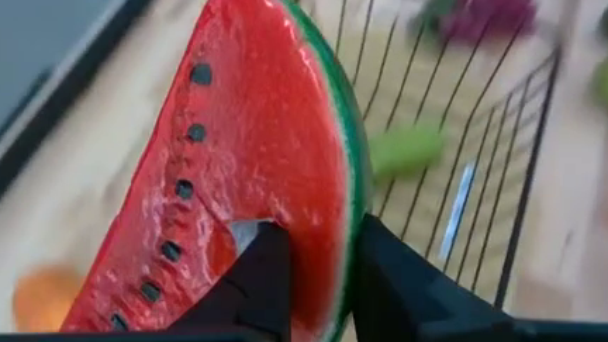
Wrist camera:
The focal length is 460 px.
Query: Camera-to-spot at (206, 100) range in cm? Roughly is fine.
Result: 11 cm, roughly.
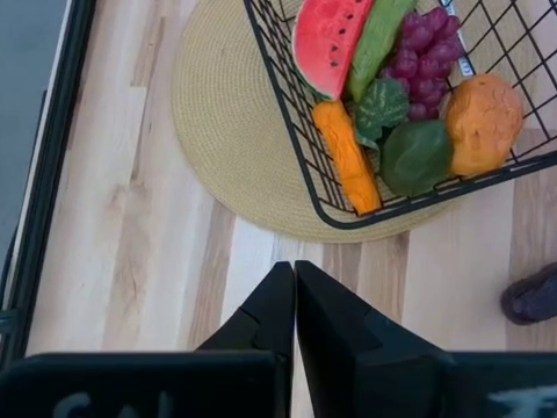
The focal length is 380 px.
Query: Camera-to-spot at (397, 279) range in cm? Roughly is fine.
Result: 36 cm, roughly.
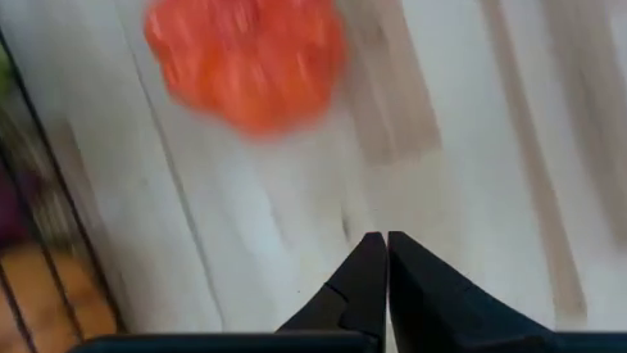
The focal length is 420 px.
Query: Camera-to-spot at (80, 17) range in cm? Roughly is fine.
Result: 22 cm, roughly.
